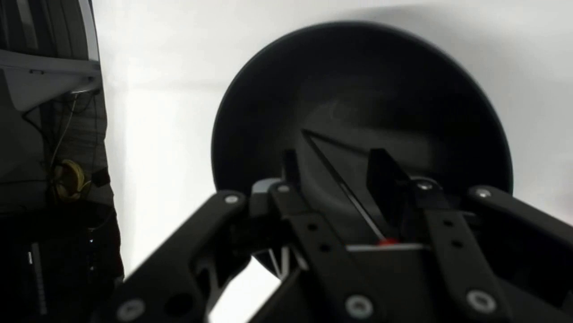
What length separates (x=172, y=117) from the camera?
0.348 meters

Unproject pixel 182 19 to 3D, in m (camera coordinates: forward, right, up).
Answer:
(0.317, -0.101, 0.138)

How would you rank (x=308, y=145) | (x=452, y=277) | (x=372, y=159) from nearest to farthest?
(x=452, y=277), (x=372, y=159), (x=308, y=145)

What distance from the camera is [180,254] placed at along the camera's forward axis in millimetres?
89

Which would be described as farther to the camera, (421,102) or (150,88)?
(150,88)

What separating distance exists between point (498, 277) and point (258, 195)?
82 mm

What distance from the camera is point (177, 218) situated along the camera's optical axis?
0.373 metres

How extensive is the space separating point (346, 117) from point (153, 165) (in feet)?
0.740

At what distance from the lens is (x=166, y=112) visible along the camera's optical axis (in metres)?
0.350

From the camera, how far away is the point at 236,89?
0.246 meters

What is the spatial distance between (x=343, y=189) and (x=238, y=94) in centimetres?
11.4

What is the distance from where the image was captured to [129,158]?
38.0cm

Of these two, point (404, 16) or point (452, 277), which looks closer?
point (452, 277)

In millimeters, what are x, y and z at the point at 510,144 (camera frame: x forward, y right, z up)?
(233, 157, 13)

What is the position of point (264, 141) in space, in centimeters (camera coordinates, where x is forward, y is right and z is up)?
(27.9, -2.0, 1.7)

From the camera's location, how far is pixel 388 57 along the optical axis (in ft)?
0.736

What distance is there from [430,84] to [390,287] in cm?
17.8

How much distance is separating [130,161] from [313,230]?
1.130 ft

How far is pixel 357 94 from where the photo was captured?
0.262m

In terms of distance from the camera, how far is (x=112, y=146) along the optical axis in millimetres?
381

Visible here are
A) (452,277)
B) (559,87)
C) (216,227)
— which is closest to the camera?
(452,277)

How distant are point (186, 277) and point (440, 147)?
0.674ft

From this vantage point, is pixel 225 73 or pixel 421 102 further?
pixel 225 73
